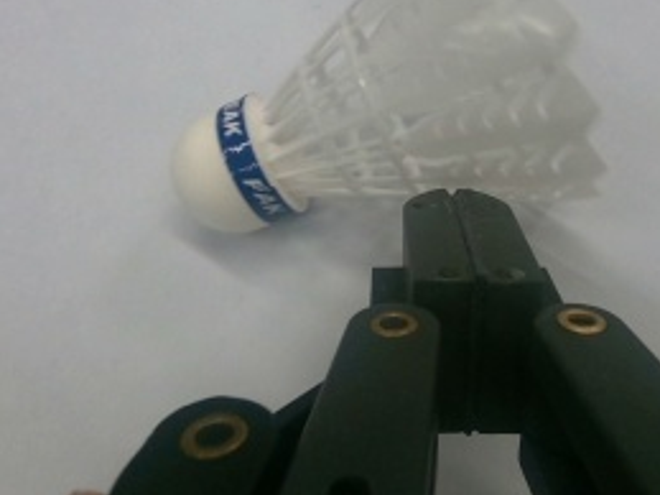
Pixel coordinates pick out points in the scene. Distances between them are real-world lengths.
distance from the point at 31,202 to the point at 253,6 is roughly eight centimetres
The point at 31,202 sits fourteen centimetres from the camera.
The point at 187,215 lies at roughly thirteen centimetres from the camera.
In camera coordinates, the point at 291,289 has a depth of twelve centimetres.
